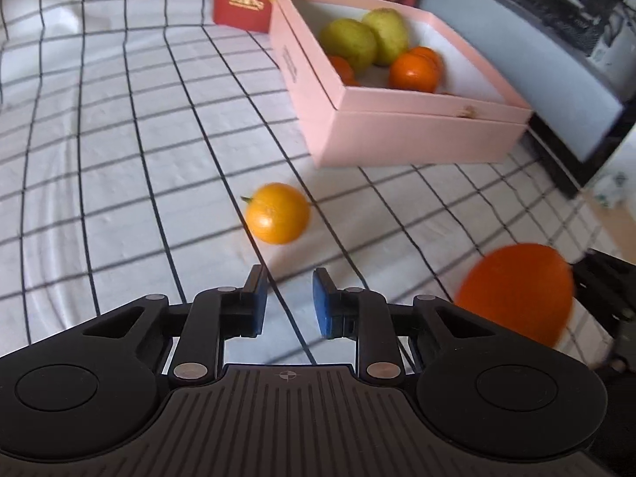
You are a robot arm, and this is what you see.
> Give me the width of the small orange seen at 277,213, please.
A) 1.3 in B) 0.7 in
A) 1.3 in
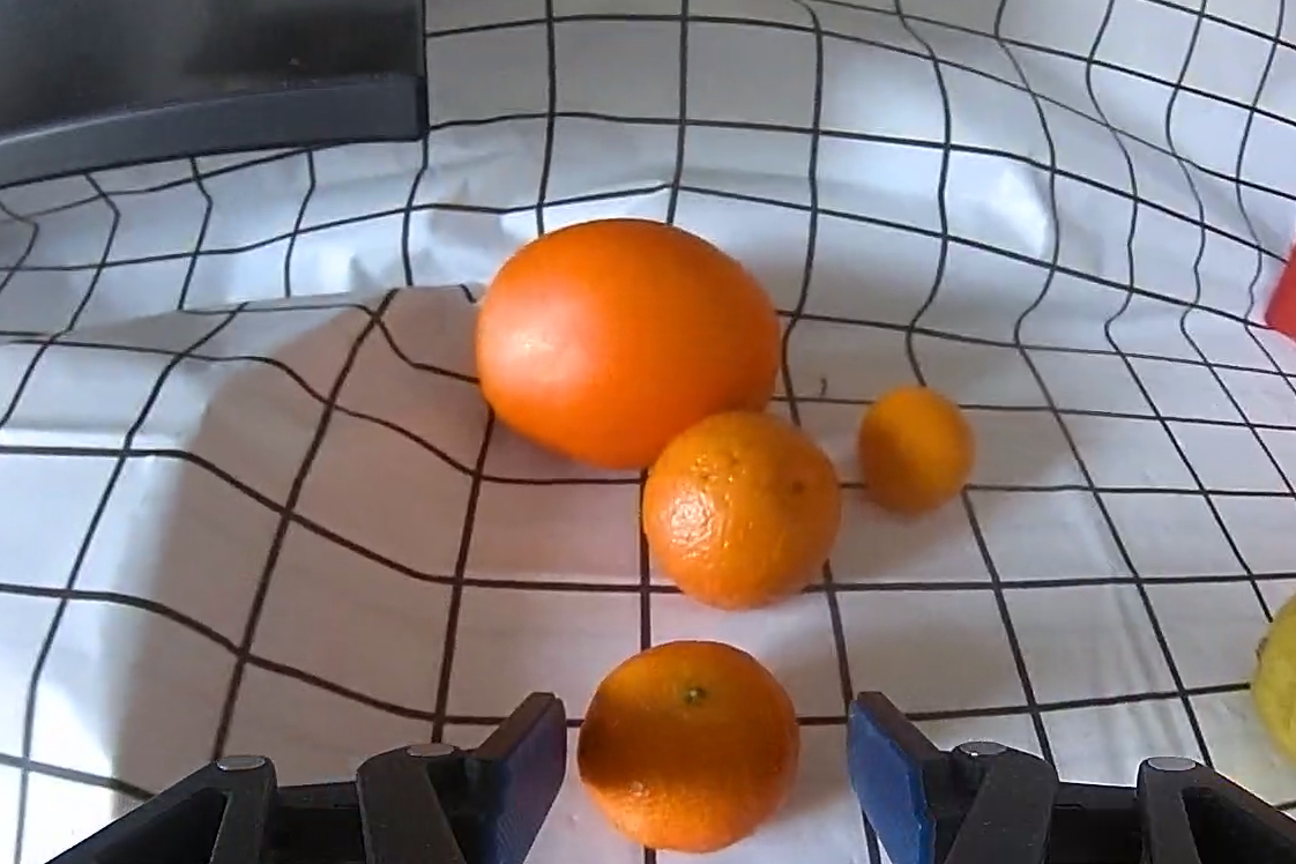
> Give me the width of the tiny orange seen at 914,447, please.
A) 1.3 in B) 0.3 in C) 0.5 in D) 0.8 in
A) 1.3 in
